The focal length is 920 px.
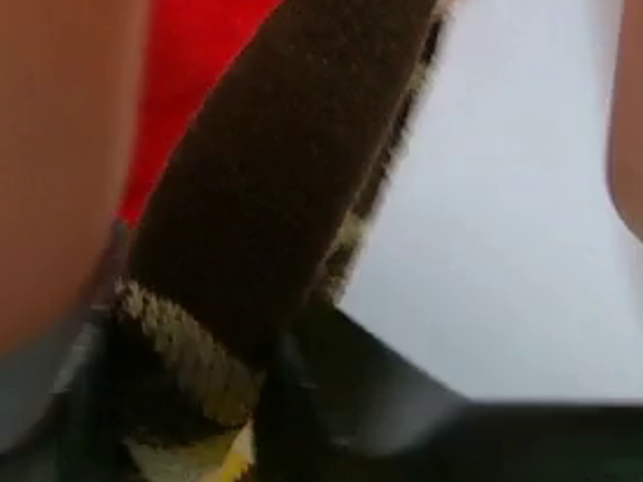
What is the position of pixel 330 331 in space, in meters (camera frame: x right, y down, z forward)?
(0.001, 0.009, 0.101)

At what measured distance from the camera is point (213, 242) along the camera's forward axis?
0.093 m

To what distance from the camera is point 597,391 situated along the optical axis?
439mm

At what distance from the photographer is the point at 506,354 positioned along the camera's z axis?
45.5cm

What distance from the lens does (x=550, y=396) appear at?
1.469 feet

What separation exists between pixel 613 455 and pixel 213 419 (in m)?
0.065

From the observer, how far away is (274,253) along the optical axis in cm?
9.3

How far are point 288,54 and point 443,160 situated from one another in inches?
13.75

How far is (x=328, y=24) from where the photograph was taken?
0.094m

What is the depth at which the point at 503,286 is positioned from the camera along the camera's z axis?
444 mm

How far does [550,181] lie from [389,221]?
0.082m

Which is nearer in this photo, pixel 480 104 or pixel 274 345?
pixel 274 345

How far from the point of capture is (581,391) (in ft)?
1.454

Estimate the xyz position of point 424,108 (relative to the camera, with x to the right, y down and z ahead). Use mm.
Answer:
(47, -62, 432)

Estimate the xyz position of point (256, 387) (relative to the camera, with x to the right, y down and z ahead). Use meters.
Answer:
(-0.006, 0.013, 0.086)

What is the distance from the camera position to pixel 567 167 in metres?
0.409

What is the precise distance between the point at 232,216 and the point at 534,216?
349mm

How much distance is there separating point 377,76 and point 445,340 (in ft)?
1.253
